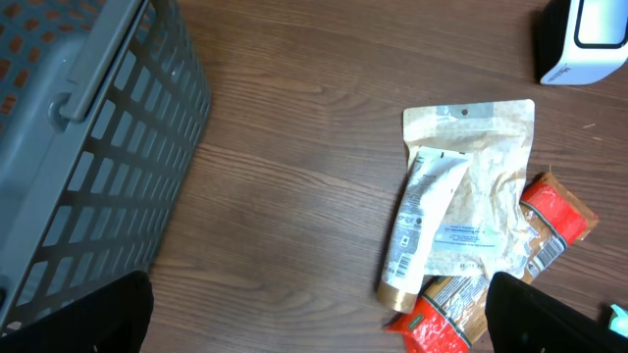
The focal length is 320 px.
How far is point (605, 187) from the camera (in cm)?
45.4
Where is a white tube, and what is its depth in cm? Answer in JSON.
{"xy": [442, 165], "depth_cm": 40.8}
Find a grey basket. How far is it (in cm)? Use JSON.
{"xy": [79, 58], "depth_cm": 17.9}
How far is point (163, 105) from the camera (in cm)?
28.4
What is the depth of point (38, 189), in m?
0.174
